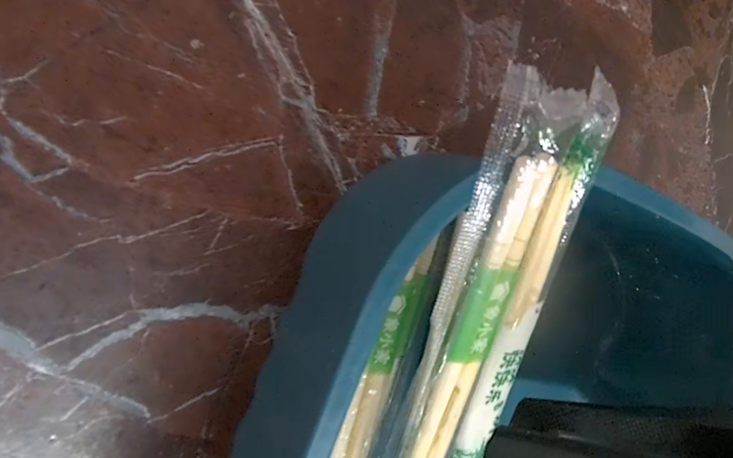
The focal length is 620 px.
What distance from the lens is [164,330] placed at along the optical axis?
0.603 ft

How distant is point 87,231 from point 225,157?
1.33 inches

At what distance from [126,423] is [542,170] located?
0.124 metres

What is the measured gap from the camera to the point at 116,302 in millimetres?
177

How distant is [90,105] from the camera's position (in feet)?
0.538

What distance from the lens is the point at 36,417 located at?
177mm

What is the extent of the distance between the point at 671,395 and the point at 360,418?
13.1 cm

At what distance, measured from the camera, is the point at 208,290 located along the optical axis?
0.185 m

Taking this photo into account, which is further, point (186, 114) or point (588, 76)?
point (588, 76)

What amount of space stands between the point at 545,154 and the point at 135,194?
0.100 m

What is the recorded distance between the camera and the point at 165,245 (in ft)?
0.585

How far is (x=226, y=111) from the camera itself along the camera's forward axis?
0.574ft

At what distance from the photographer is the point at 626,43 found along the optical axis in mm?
224

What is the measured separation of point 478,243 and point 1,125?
0.343 ft

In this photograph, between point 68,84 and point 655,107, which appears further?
point 655,107

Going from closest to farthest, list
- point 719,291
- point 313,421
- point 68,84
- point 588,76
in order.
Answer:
point 313,421, point 68,84, point 719,291, point 588,76

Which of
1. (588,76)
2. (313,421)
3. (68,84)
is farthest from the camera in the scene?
(588,76)

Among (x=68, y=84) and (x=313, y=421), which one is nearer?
(x=313, y=421)

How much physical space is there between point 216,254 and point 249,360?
0.032m

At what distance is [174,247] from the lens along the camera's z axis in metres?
0.179

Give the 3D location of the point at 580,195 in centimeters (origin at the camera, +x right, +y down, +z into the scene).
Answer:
(5.3, -0.8, 14.5)

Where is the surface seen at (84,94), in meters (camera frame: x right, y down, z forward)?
(-0.060, -0.029, 0.163)

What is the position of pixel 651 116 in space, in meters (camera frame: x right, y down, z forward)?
(0.120, -0.045, 0.239)
